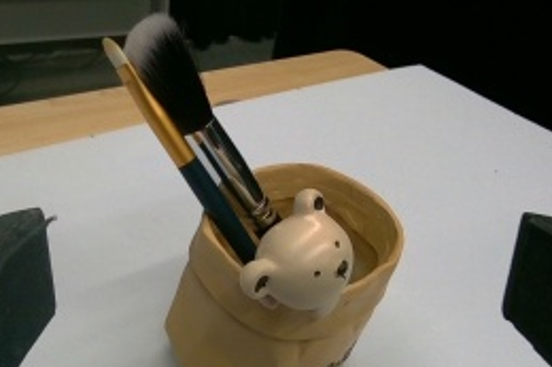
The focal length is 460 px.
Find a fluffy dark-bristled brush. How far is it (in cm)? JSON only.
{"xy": [158, 49], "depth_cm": 13.5}
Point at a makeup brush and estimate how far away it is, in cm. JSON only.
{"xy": [196, 175], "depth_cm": 14.9}
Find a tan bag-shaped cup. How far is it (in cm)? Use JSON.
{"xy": [260, 357], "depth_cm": 15.5}
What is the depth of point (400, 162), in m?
0.359
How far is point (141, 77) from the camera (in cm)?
13.7
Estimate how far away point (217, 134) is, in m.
0.154
